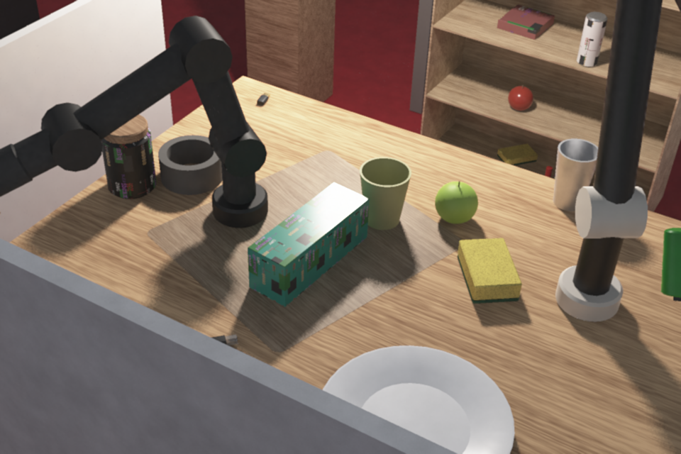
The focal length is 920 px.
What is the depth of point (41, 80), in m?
1.592
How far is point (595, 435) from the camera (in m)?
1.116
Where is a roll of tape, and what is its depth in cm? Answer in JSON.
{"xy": [189, 174], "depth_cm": 144.9}
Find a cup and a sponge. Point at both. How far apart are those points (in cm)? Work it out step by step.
Cup: pixel (573, 171), depth ≈ 141.4 cm
Sponge: pixel (489, 271), depth ≈ 129.8 cm
Offset across the image ≈ 21.0 cm
Depth offset = 141.4 − 129.8 = 11.6 cm
Distance = √(offset across the image² + depth offset²) = √(21.0² + 11.6²) = 24.0 cm
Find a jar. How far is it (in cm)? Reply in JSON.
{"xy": [130, 159], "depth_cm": 140.8}
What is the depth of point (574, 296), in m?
1.260
